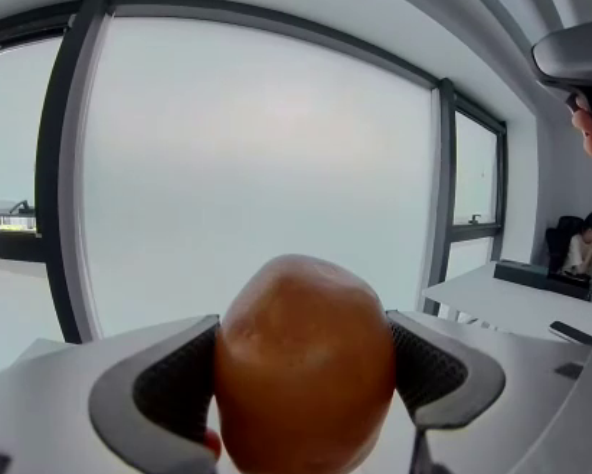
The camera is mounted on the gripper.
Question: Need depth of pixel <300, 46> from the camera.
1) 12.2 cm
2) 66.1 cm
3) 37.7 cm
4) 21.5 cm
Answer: 2

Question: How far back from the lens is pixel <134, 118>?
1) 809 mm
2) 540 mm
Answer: 2

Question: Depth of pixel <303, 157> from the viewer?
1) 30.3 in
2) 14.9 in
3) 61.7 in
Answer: 1

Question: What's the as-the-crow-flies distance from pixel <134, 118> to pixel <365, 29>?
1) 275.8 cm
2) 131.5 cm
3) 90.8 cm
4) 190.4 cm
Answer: 3

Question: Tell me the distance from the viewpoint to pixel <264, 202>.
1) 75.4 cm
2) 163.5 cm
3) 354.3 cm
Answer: 1

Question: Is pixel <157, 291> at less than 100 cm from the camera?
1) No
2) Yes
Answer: 2

